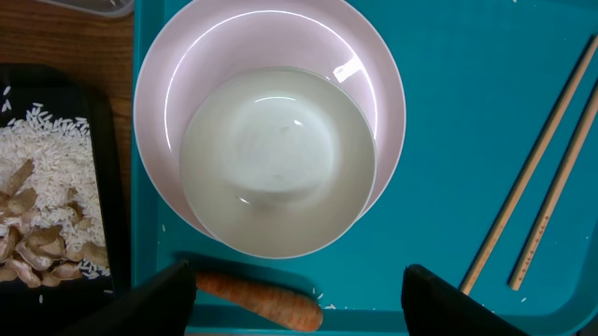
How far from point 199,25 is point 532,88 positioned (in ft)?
0.858

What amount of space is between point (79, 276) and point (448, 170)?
0.308 m

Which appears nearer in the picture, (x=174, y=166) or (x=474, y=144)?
(x=174, y=166)

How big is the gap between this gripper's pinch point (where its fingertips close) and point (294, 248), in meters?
0.117

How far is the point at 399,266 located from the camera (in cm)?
26.6

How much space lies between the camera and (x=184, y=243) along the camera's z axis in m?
0.242

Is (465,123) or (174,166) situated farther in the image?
(465,123)

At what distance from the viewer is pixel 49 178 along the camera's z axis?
8.23 inches

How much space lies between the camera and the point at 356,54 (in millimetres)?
222

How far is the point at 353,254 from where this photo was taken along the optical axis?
259 millimetres

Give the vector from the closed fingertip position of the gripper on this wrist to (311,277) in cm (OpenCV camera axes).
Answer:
(1.1, 5.9, 16.4)

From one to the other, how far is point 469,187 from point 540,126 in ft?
0.254

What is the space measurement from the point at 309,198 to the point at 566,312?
27.7 cm

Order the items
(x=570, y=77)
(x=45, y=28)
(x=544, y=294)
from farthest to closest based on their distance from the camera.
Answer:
(x=544, y=294) > (x=570, y=77) > (x=45, y=28)

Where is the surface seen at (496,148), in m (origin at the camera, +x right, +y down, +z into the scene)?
(0.165, -0.017, 0.253)

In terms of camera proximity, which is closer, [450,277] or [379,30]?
[379,30]

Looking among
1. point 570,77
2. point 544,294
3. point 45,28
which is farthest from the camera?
point 544,294

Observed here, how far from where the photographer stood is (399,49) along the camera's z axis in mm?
229

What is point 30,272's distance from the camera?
22.1cm

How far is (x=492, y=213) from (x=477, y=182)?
0.033 m

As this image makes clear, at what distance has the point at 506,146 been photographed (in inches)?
9.96

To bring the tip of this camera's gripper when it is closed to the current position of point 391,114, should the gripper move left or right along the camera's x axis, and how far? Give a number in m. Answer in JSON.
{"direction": "right", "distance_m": 0.069}

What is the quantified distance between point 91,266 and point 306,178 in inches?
7.23

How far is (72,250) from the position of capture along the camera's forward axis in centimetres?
22.7

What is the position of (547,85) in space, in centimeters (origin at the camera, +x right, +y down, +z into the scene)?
(20.2, -6.8, 24.6)

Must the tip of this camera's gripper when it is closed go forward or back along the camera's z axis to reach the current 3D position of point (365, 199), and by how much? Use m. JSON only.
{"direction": "forward", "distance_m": 0.105}

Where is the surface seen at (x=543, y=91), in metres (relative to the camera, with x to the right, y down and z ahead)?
(0.200, -0.063, 0.246)
